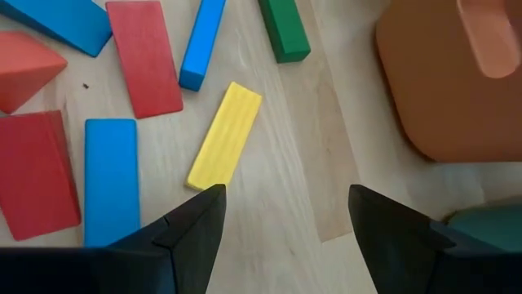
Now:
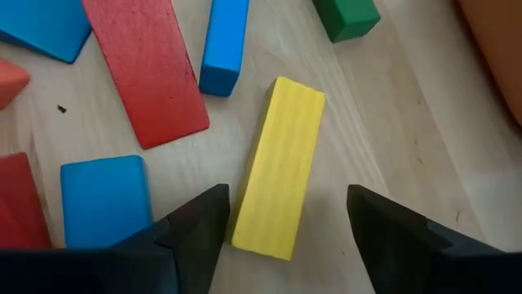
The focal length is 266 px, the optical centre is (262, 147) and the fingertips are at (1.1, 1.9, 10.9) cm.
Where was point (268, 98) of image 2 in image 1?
[223, 95]
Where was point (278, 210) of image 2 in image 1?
[218, 168]
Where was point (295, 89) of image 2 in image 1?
[242, 91]
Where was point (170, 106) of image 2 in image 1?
[157, 92]
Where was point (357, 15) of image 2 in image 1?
[293, 47]
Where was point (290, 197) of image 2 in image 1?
[228, 161]
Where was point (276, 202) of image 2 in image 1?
[218, 160]
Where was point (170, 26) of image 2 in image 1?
[163, 39]
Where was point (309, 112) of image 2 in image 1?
[249, 108]
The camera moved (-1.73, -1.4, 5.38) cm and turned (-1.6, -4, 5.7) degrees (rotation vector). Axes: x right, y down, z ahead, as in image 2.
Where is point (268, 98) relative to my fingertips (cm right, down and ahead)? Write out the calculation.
Match in image 1: (223, 95)
Lens distortion: small
With the camera's turn undone = (223, 95) rotated by (1.6, 4, -5.7) degrees = (236, 91)
Disparity in x = 236 − 268 = -32 px
Pixels from centre = 236 − 262 = -26 px
Depth = (focal length × move right − pixels from centre × move ahead) ÷ disparity = (266 × (-1.73) − (-26) × 5.38) ÷ (-32) = (-460.18 − (-139.88)) ÷ (-32) = -320.3 ÷ (-32) = 10.0 cm
Right of the camera = (x − centre x) × depth ÷ focal length = (268 − 262) × 10.0 ÷ 266 = 0.2 cm
Down from the camera = (y − centre y) × depth ÷ focal length = (98 − 147) × 10.0 ÷ 266 = -1.8 cm
From the fingertips = (right, down, depth) − fingertips = (0.2, -1.8, 10.0) − (1.1, 1.9, 10.9) = (-0.9, -3.7, -0.9) cm
Between the fingers? no
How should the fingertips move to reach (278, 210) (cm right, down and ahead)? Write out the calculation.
Match in image 1: (218, 168)
Lens distortion: small
With the camera's turn undone = (218, 168) rotated by (1.6, 4, -5.7) degrees = (239, 164)
Disparity in y = 164 − 210 = -46 px
Pixels from centre = 164 − 147 = 17 px
Depth = (focal length × move down − pixels from centre × move ahead) ÷ disparity = (266 × (-1.4) − 17 × 5.38) ÷ (-46) = (-372.4 − 91.46) ÷ (-46) = -463.86 ÷ (-46) = 10.1 cm
Right of the camera = (x − centre x) × depth ÷ focal length = (278 − 262) × 10.1 ÷ 266 = 0.6 cm
Down from the camera = (y − centre y) × depth ÷ focal length = (210 − 147) × 10.1 ÷ 266 = 2.4 cm
From the fingertips = (right, down, depth) − fingertips = (0.6, 2.4, 10.1) − (1.1, 1.9, 10.9) = (-0.5, 0.5, -0.8) cm
Between the fingers? yes
